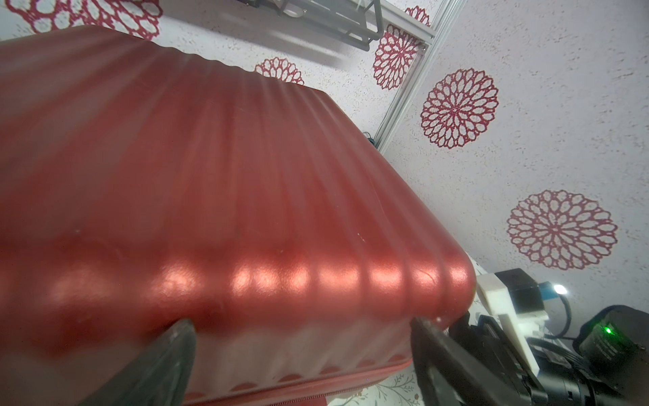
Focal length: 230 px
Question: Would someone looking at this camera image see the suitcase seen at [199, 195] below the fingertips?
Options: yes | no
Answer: no

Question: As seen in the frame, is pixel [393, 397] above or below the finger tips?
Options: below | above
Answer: below

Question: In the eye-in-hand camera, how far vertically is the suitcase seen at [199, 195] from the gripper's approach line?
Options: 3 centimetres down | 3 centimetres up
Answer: 3 centimetres up

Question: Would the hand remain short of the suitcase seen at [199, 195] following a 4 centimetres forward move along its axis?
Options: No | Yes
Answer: Yes

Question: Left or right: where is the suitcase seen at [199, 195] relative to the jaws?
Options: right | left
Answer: left

